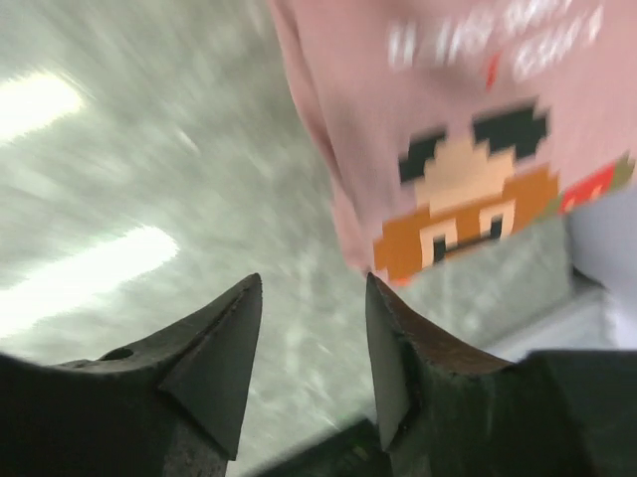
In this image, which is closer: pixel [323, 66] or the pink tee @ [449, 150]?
Pixel [323, 66] is closest.
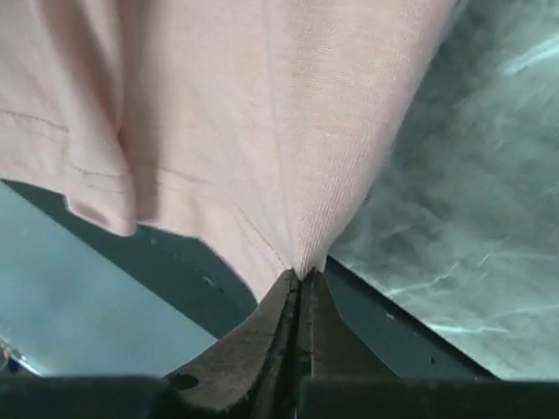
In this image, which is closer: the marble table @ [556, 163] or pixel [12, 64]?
The marble table @ [556, 163] is closest.
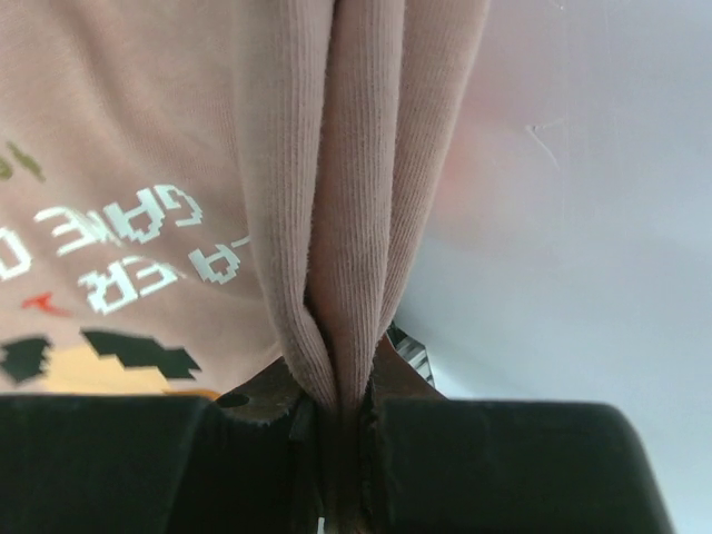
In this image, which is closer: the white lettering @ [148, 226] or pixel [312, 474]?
Pixel [312, 474] is closest.
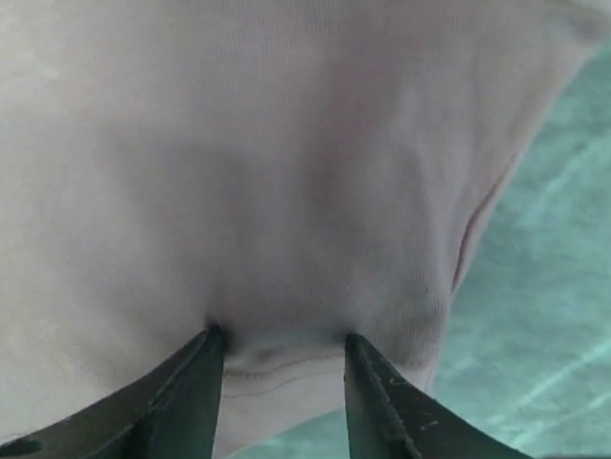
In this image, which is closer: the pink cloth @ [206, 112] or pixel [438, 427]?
Pixel [438, 427] is closest.
